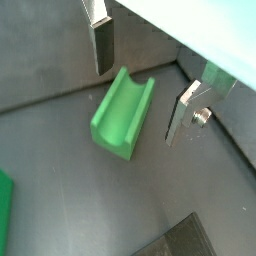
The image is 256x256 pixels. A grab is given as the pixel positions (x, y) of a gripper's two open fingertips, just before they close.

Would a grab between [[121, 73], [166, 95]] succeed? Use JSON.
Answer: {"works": false, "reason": "slips"}

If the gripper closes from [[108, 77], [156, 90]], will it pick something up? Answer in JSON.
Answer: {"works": false, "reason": "off_balance"}

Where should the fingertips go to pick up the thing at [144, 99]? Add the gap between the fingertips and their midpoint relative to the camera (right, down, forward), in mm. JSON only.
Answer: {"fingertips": [[89, 124], [146, 144]], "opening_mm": 88, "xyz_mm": [-11, 6, 231]}

